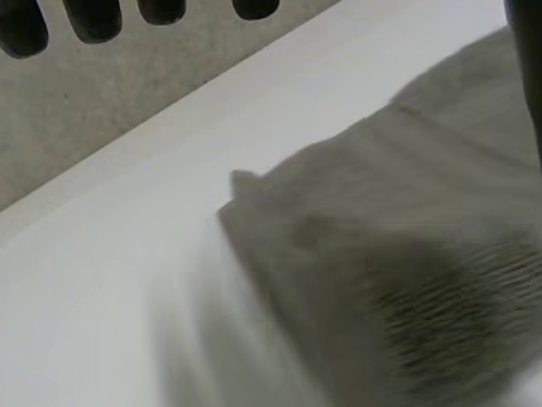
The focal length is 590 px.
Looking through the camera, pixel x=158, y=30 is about 62.8 cm away.
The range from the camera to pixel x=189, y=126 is 56.4 cm.
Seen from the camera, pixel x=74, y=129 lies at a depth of 64.1 cm.
